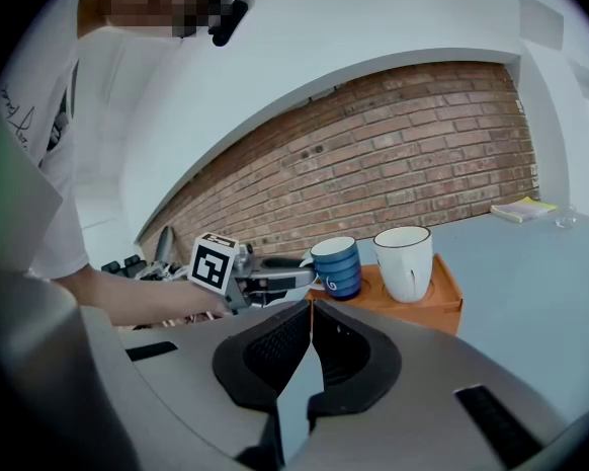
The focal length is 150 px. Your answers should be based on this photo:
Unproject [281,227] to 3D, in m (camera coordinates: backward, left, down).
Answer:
(-0.809, 0.067, -0.042)

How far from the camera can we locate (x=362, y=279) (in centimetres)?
26.3

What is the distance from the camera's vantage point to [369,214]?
59.1 centimetres

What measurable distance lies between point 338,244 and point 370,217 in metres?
0.43

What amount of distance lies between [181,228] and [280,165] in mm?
1260

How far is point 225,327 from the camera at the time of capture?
7.3 cm

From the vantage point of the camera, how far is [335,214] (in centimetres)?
65.9

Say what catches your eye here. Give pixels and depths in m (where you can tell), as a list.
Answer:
- yellowish booklet [527, 211]
- tray [441, 298]: 0.143 m
- brick wall [406, 162]: 0.462 m

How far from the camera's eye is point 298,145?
632 mm

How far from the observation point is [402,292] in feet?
0.56

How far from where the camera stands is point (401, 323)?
0.07 metres

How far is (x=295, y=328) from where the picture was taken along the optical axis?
85 mm

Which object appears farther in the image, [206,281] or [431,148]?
[431,148]

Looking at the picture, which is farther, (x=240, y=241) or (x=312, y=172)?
(x=240, y=241)

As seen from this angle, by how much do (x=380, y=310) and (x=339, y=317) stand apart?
15.1 cm

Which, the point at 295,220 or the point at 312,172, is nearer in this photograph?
the point at 312,172

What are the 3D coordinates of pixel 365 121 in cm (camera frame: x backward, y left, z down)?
(-47.6, -27.3, -45.2)

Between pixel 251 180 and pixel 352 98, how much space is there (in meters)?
0.63
